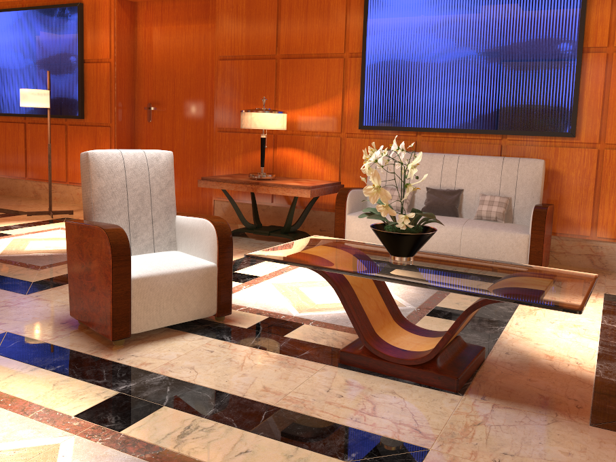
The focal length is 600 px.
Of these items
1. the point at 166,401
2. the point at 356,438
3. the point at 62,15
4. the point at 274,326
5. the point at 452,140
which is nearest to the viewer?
the point at 356,438

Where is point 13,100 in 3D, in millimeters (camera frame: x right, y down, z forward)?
(-4062, -1802, 8255)

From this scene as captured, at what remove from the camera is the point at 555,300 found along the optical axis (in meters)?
2.38

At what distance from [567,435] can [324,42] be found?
4672 millimetres

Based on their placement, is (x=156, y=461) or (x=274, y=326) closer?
(x=156, y=461)

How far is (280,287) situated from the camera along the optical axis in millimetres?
4286

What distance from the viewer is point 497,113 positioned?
5328 mm

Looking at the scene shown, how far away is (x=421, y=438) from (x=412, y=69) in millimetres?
4104

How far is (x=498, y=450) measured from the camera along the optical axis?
2216 mm

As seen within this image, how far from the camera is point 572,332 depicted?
3.53 meters

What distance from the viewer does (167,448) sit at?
2.16m

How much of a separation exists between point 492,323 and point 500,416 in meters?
1.25

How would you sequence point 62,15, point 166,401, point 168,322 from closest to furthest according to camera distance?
point 166,401
point 168,322
point 62,15

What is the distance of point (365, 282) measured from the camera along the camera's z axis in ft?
10.3

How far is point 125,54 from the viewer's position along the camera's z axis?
7551 mm

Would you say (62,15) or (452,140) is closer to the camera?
(452,140)

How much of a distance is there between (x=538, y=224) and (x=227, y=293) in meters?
2.56

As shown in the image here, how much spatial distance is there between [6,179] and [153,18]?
10.8 ft

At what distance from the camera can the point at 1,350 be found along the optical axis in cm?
299

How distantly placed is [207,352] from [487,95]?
363cm

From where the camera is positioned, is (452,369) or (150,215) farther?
(150,215)

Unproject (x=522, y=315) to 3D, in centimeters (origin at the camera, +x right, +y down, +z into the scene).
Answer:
(136, 53, 383)

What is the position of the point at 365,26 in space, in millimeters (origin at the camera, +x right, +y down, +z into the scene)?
(558, -2002, 5779)
